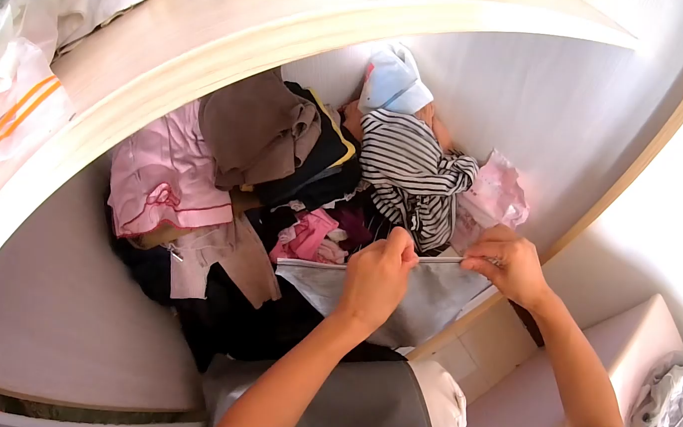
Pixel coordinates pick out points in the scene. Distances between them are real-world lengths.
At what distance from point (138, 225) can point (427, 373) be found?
484 millimetres

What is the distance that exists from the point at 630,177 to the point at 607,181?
70 millimetres

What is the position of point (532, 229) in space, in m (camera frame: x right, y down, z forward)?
(0.396, 0.020, 0.554)

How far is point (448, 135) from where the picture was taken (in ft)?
2.302

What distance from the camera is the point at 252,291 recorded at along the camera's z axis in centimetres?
56.8

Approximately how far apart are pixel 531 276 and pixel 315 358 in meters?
0.252

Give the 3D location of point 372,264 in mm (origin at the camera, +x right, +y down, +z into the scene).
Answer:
(31, 50, 300)

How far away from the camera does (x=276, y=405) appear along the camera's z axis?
237 millimetres

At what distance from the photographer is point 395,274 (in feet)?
0.967

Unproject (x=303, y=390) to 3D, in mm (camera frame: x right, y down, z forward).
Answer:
(-39, 166, 258)

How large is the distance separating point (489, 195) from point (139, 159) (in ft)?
2.201

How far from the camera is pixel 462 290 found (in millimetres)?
397

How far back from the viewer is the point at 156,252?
1.706ft

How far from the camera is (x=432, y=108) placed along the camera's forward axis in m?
0.688

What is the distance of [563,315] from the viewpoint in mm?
266

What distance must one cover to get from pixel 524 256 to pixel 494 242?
43 millimetres

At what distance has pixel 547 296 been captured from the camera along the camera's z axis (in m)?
0.283

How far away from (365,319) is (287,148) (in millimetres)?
290
